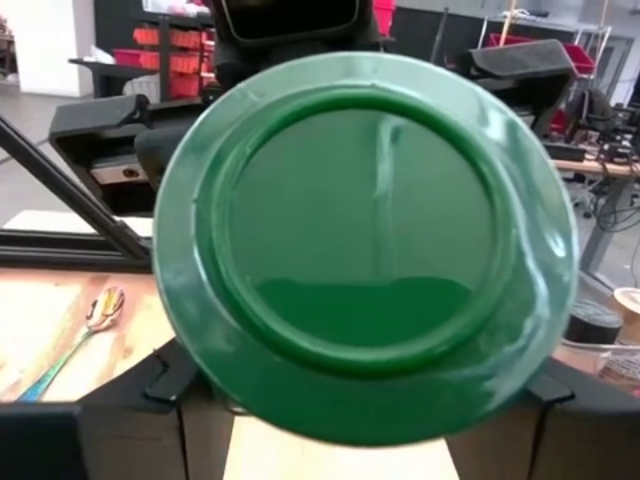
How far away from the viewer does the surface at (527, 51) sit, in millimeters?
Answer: 152 millimeters
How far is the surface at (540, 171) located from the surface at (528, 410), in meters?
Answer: 0.035 meters
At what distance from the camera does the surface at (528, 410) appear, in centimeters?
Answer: 6.4 centimeters
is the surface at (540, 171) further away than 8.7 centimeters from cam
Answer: No
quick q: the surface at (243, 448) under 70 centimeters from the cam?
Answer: Yes
